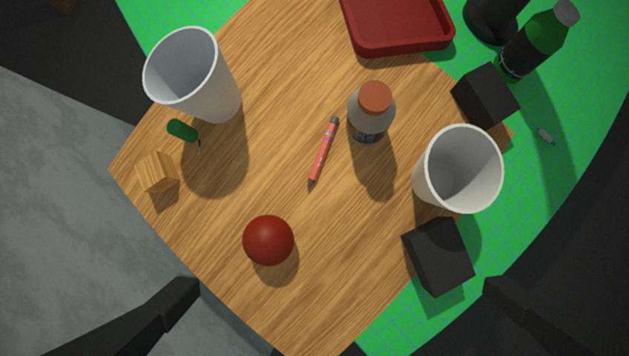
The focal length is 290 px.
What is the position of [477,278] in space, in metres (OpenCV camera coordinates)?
(0.202, 0.125, 0.311)

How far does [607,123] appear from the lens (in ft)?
1.014

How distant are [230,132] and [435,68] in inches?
10.95

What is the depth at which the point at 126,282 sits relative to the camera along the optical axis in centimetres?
47.9

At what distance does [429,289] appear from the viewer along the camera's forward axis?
0.275 m

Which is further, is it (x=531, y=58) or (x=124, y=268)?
(x=124, y=268)

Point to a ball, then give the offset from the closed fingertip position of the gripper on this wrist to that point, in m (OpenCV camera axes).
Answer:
[268, 240], offset (-0.057, 0.020, 0.184)

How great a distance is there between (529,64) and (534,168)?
0.454ft

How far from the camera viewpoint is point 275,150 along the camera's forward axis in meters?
0.350

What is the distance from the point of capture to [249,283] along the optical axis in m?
0.335

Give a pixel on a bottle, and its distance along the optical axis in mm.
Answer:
[370, 113], 249 mm

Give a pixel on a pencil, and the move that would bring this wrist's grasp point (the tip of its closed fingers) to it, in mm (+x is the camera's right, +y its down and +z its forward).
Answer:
[323,150], offset (-2, -73, 237)

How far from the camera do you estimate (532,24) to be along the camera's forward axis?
23.1 cm

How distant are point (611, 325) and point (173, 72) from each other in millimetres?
1975

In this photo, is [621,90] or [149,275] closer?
[621,90]

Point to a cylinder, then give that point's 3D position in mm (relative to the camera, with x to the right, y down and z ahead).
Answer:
[182, 130], at (-157, -56, 320)

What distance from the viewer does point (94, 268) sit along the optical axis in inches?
16.54

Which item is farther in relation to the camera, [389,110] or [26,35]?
[26,35]

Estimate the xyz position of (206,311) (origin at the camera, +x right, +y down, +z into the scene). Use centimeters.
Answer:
(-27.2, 33.8, 65.4)

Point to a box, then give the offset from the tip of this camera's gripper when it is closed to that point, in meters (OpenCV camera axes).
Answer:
(438, 255), offset (0.114, 0.036, 0.173)

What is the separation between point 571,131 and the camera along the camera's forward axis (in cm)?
31.6

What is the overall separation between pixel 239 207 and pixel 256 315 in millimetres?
136

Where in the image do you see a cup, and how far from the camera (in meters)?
[459, 170], 0.306 meters
